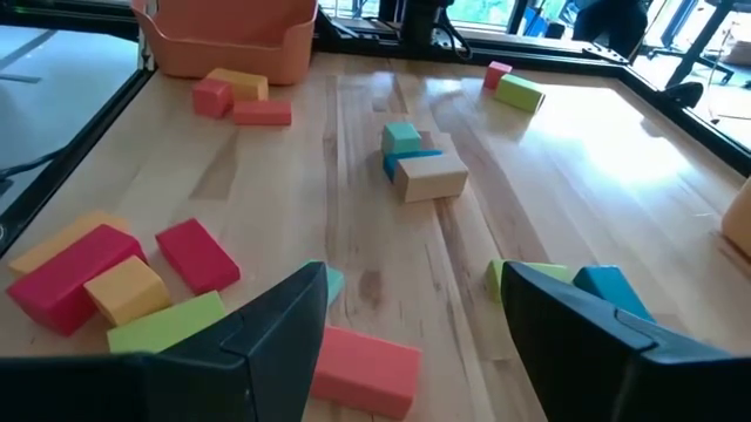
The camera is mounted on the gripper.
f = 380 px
Q: A gripper starting at the camera moves straight at a fixed speed. Which of the red block near (x=48, y=292) or the tan block near (x=431, y=176) takes less time to reach?
A: the red block
Q: If someone named the wrong side of the red block near (x=48, y=292) for the teal block near (x=400, y=141) from the camera's view, which side would the error say: left or right?
A: left
Q: Which side edge of the image does the red block near (x=48, y=292) manage to be nearer to than the tan block near (x=431, y=176), left or right?
A: left
Q: Taking image rows numbered from the bottom, is the row of the red block near (x=48, y=292) minus the row of the tan block near (x=431, y=176) negative or positive?
A: negative
Q: If the tan block near (x=431, y=176) and the red block near (x=48, y=292) were lined up directly in front of the lens without changing how far each is from it, which would be at least partly hidden, the red block near (x=48, y=292) or the tan block near (x=431, y=176)?
A: the tan block
Q: Suppose a haze effect is added that grows stronger toward the bottom of the picture; which of the red block near (x=48, y=292) or the tan block near (x=431, y=176) looks hazier?
A: the red block
